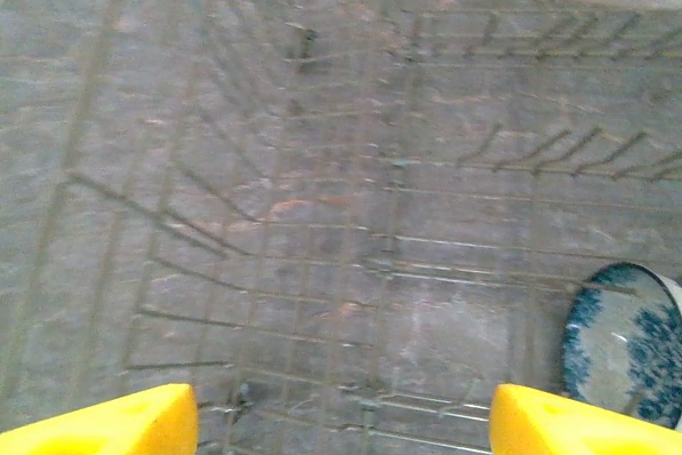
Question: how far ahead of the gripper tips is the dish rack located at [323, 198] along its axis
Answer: 31.5 cm

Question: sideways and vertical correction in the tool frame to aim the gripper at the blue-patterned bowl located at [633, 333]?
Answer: 20.0 cm to the right / 12.1 cm down

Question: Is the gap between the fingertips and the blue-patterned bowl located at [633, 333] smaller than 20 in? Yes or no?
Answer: Yes

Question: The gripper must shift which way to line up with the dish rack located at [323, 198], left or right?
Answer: Left

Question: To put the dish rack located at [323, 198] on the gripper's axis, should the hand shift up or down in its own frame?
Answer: Down

